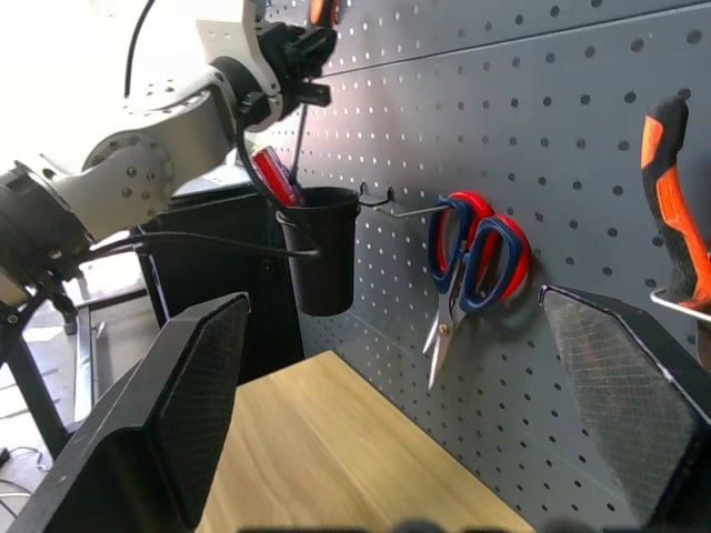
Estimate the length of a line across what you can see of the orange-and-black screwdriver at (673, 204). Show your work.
Physical size ≈ 9.3 cm
Edges: (659, 105), (689, 307)
Size in the image = sqrt((689 - 659)^2 + (307 - 105)^2) = 204 px
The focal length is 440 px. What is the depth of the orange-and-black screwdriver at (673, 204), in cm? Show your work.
Distance = focal length * physical size / size in the image = 440 * 9.3 / 204 = 20.1 cm
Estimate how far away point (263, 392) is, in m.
0.60
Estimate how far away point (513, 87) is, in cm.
28.1
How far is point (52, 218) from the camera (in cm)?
22.0
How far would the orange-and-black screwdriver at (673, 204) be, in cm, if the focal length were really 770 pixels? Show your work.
Distance = focal length * physical size / size in the image = 770 * 9.3 / 204 = 35.1 cm
